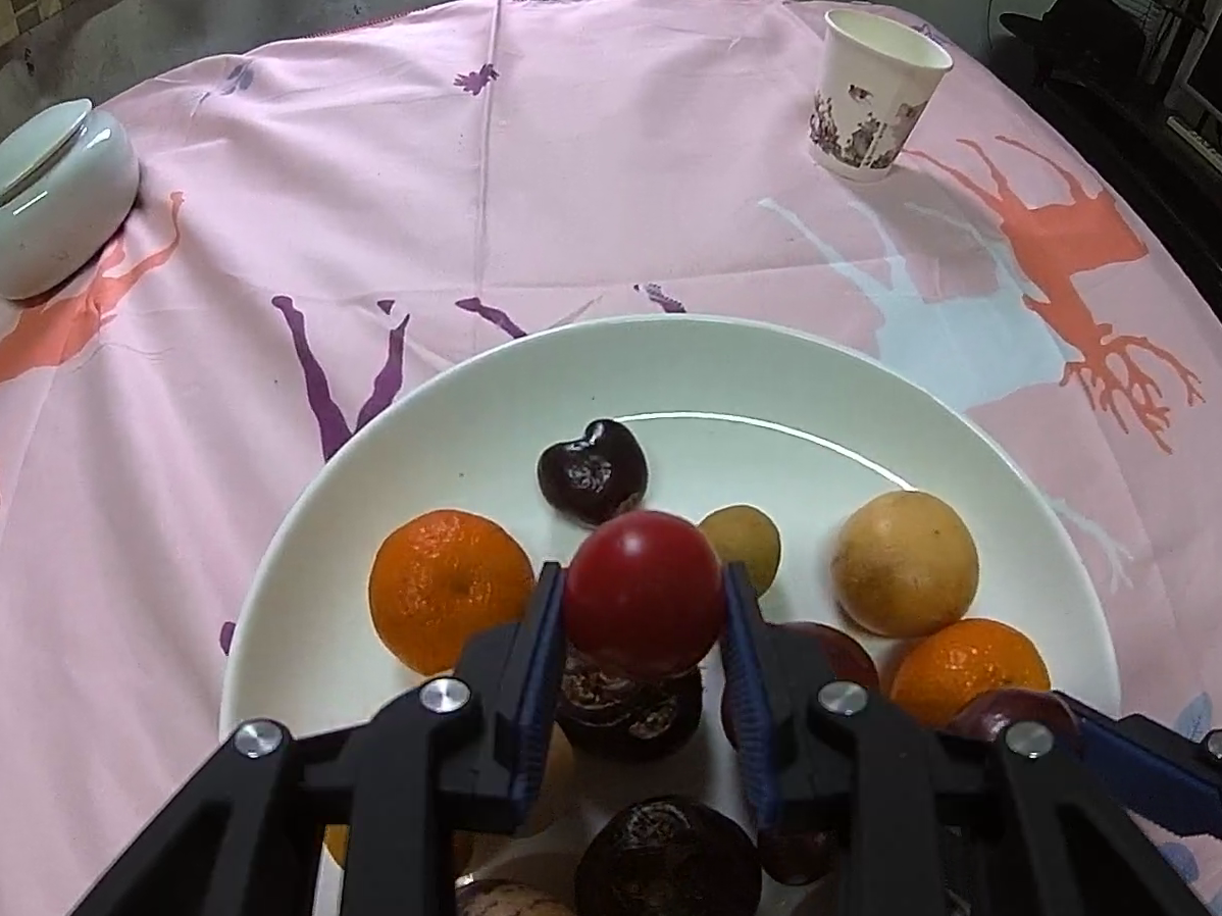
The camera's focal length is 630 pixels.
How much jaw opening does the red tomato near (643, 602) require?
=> about 3 cm
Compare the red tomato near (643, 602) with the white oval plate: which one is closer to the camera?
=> the red tomato
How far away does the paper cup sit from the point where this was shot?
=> about 26 cm
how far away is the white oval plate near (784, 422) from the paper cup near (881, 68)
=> about 19 cm
